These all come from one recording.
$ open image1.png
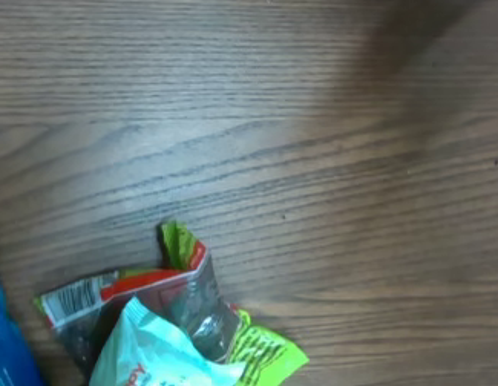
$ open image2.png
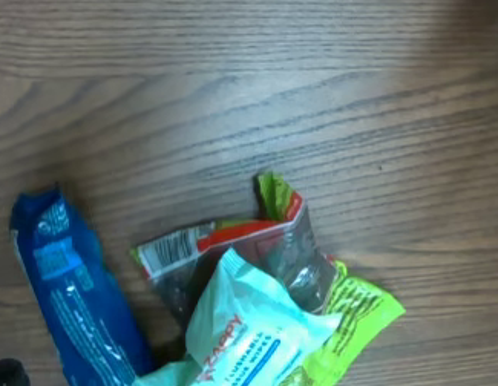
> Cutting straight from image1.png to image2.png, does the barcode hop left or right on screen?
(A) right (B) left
A
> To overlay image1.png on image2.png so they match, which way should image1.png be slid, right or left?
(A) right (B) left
A
